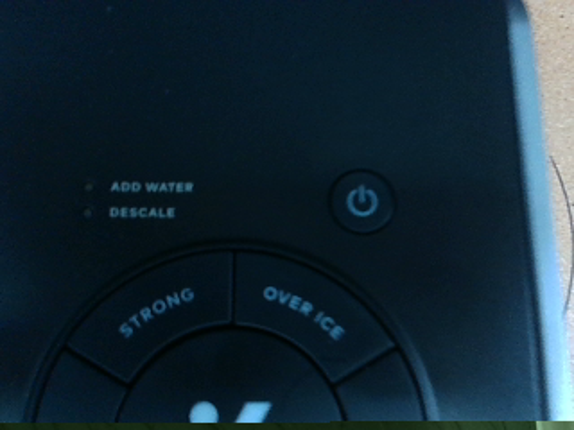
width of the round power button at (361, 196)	1.1 cm
